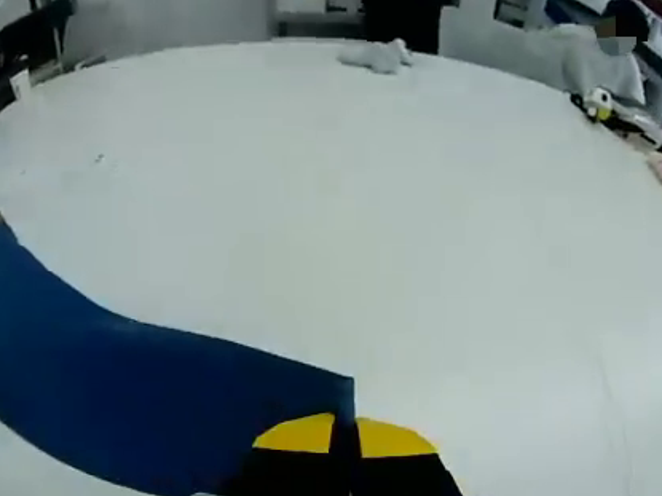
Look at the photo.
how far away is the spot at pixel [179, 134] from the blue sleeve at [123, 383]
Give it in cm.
31.8 centimetres
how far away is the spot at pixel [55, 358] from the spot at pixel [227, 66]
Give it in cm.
60.8 centimetres
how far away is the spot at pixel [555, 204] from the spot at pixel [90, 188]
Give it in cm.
52.4 centimetres
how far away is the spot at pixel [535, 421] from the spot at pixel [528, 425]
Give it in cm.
0.6 centimetres
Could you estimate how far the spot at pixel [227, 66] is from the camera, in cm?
58.4 centimetres
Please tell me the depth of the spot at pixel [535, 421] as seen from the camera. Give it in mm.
163 millimetres
